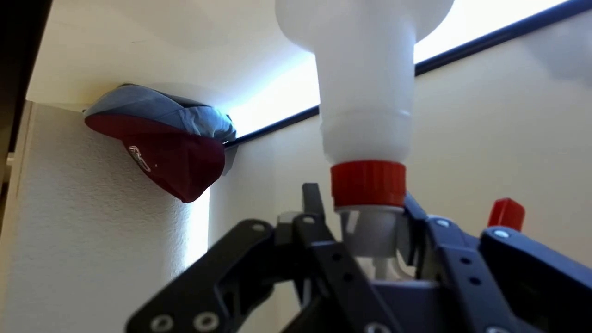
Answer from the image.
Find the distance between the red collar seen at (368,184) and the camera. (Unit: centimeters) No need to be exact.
14 cm

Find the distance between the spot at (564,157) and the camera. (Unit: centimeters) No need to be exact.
33 cm

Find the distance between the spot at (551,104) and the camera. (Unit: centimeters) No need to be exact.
34 cm

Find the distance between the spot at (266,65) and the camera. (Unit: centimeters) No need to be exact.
53 cm

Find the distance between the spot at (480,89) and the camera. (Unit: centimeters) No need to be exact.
39 cm

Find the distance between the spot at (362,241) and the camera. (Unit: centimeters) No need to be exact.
14 cm

